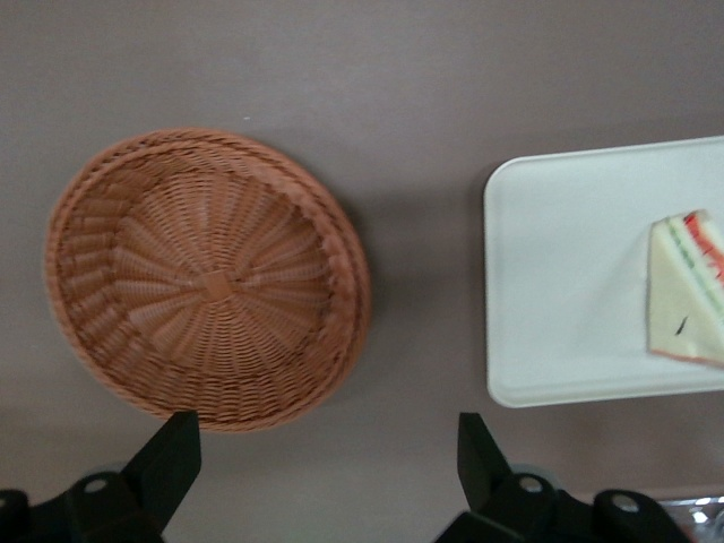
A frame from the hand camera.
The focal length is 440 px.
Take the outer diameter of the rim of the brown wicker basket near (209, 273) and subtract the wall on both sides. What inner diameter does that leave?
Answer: ~27.4 cm
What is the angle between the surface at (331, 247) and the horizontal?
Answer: ~59 deg
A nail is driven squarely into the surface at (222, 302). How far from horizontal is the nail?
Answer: ~88 deg
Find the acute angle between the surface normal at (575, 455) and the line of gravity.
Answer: ~0 deg
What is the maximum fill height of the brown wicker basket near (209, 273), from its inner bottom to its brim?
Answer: ~4.6 cm
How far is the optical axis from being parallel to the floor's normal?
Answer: ~18 deg
